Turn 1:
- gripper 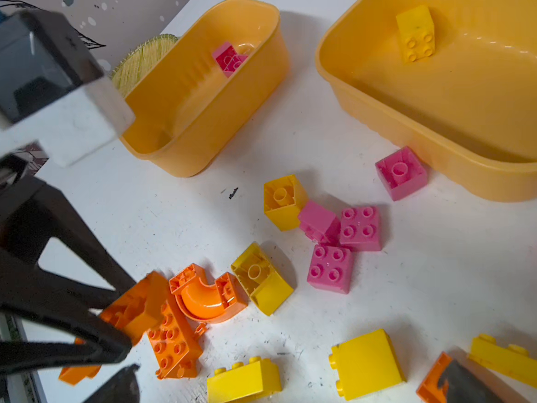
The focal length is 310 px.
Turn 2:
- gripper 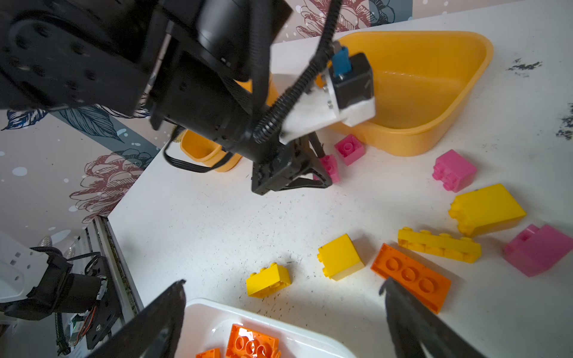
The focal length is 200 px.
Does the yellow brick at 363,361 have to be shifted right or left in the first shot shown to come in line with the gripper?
left
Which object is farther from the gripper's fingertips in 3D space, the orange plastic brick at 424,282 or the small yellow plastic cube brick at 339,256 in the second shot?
the orange plastic brick
